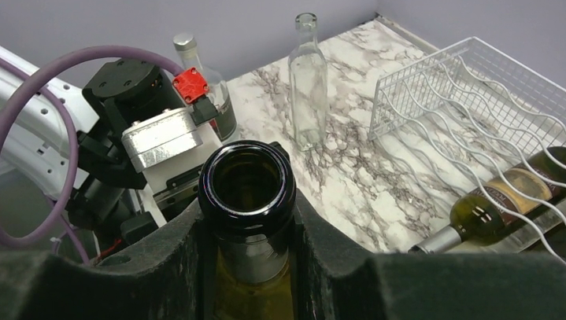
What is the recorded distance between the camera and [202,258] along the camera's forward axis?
0.10 metres

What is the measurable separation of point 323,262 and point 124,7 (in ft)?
2.27

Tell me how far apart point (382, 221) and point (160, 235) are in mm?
506

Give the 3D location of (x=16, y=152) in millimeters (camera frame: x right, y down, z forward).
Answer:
(-324, -8, 397)

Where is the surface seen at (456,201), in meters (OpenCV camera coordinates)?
(0.254, 0.061, 0.512)

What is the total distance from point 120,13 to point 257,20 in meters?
0.30

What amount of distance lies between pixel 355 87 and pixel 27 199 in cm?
69.8

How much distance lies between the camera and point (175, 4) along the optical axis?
2.156ft

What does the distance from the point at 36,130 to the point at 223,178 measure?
30.9cm

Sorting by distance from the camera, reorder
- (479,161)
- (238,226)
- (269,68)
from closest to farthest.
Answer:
1. (238,226)
2. (479,161)
3. (269,68)

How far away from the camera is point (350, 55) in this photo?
32.14 inches

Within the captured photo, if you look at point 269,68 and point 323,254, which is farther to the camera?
point 269,68

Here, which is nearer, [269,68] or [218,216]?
[218,216]

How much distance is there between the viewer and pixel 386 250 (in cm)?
52.5

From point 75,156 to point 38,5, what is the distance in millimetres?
401

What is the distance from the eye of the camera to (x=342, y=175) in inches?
24.08

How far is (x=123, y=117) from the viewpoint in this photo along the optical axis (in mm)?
258

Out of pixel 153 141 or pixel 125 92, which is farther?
pixel 125 92

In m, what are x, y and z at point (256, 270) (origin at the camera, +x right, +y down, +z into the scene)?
(-0.010, 0.040, 0.124)

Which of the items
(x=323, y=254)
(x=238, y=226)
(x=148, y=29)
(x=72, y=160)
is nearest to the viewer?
(x=323, y=254)

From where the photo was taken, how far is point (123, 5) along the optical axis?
60.8cm

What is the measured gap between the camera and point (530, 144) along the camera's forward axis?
2.044 ft

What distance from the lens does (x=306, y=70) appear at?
50.5 cm
